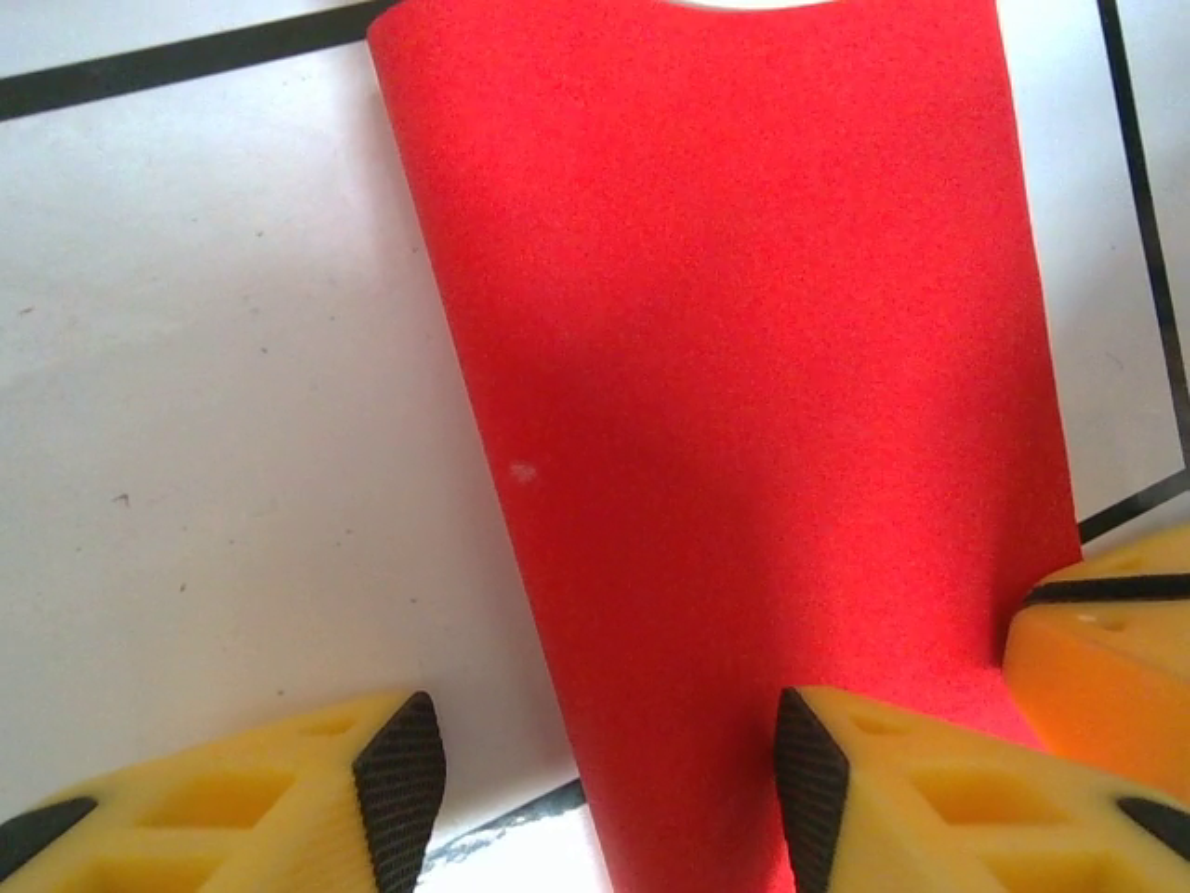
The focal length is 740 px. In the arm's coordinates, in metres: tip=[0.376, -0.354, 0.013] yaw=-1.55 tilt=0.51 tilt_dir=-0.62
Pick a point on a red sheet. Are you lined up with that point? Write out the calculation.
Red sheet: at (729, 240)
Spot straight below the gripper: (602, 718)
Gap right in the picture: about 0.017 m
Gap up in the picture: about 0.062 m
Picture right, in the arm's axes = (cos(yaw), sin(yaw)) = (cos(-1.55), sin(-1.55)) = (0.021, -1.000)
Picture up, in the arm's axes = (-sin(yaw), cos(yaw)) = (1.000, 0.021)
Move = gap right * picture right + gap up * picture up = 0.017 * (0.021, -1.000) + 0.062 * (1.000, 0.021) = (0.062, -0.016) m
New position = tip + move = (0.376, -0.354) + (0.062, -0.016) = (0.438, -0.370) m
Distance to move = sqrt(0.062^2 + (-0.016)^2) = 0.064 m
Lined up (within 0.02 m)? 0.064 >= 0.02, so no
